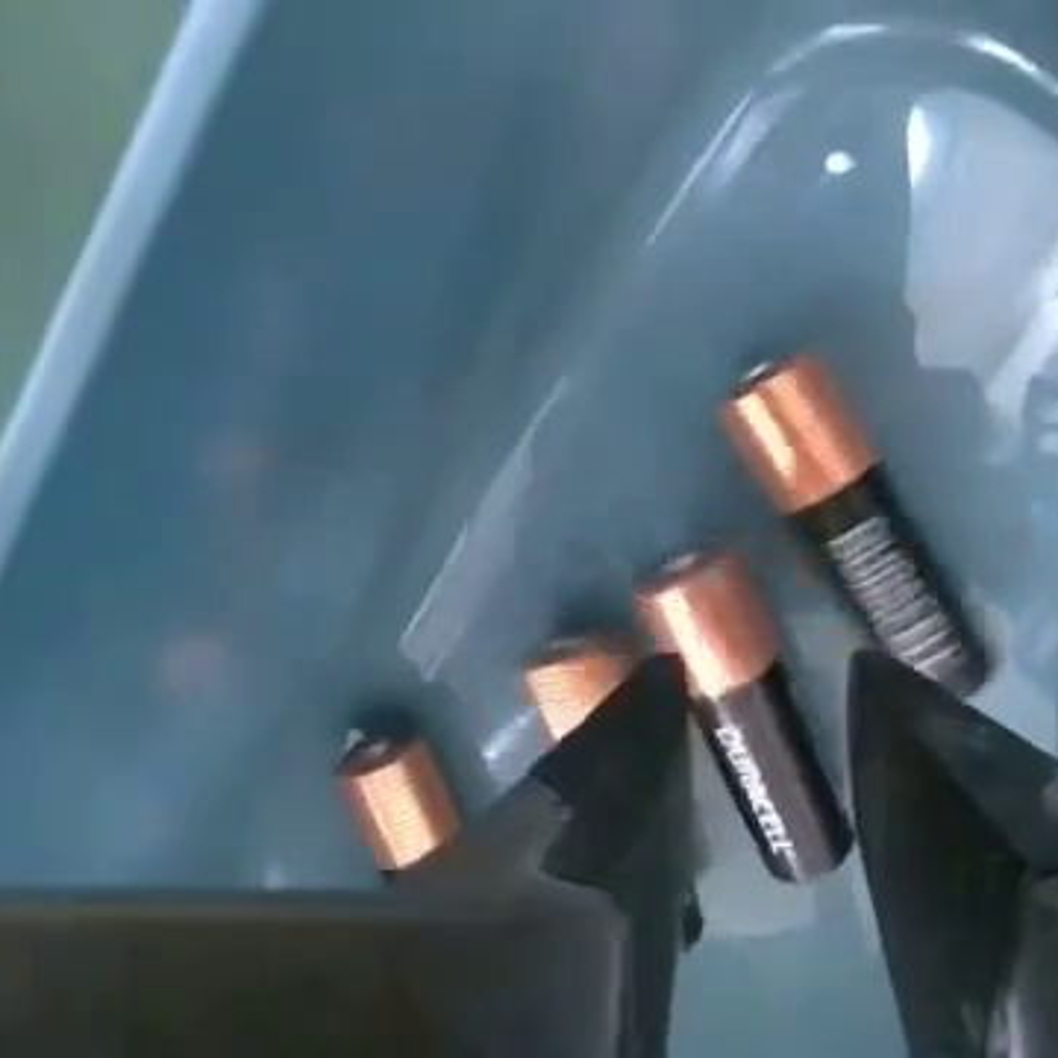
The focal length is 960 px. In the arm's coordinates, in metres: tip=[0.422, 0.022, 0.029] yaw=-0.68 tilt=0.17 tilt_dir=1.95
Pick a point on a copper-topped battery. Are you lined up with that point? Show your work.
Copper-topped battery: pixel (736, 736)
Spot straight below the gripper: (766, 656)
Error right in the picture ≈ -0.003 m
Error up in the picture ≈ -0.010 m
Picture right, in the arm's axes = (cos(yaw), sin(yaw)) = (cos(-0.68), sin(-0.68)) = (0.778, -0.629)
Picture up, in the arm's axes = (-sin(yaw), cos(yaw)) = (0.629, 0.778)
Move = error right × picture right + error up × picture up = -0.003 × (0.778, -0.629) + (-0.010) × (0.629, 0.778) = (-0.009, -0.006) m
Target = tip + move = (0.422, 0.022) + (-0.009, -0.006) = (0.413, 0.016) m
Distance to move = √((-0.009)² + (-0.006)²) = 0.011 m
Lined up (within 0.02 m)? 0.011 < 0.02, so yes
